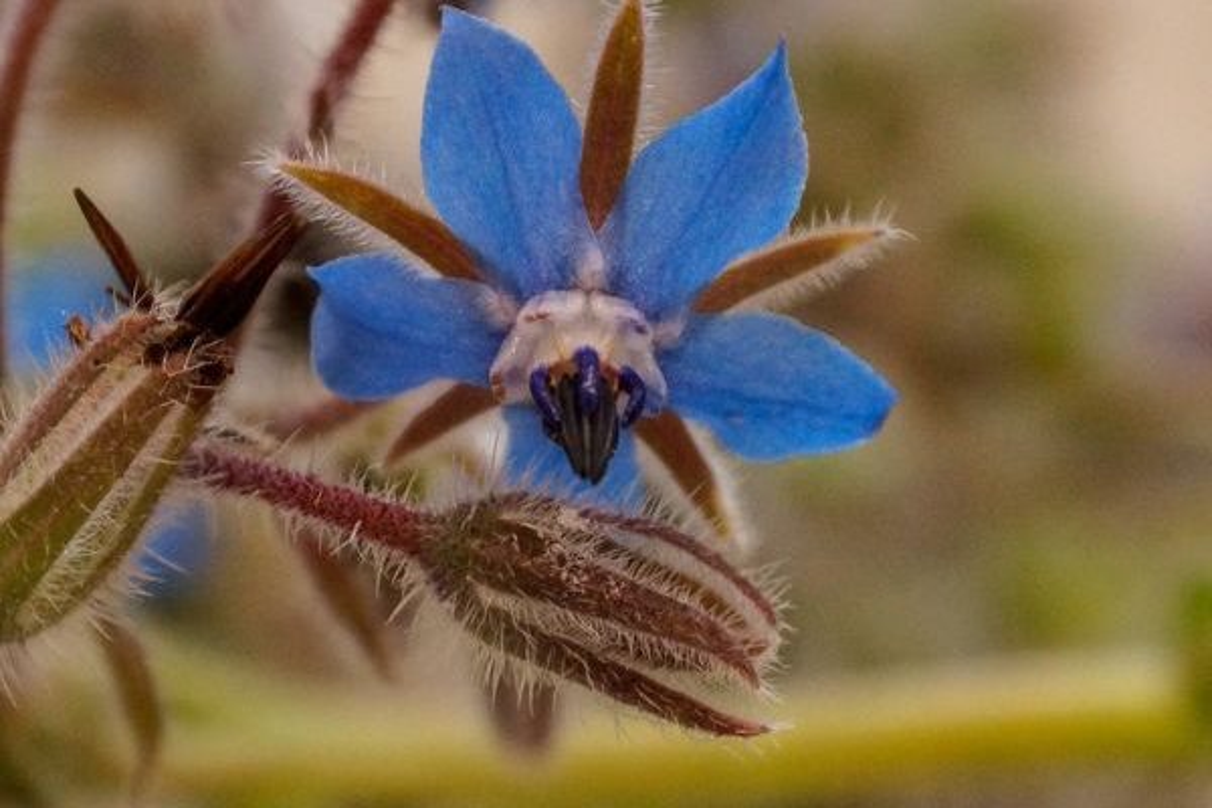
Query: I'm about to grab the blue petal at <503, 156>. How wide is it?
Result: 7mm
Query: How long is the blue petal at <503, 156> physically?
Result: 13mm
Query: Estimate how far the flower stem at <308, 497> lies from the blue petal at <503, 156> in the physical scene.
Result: 17mm
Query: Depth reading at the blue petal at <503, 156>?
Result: 130mm
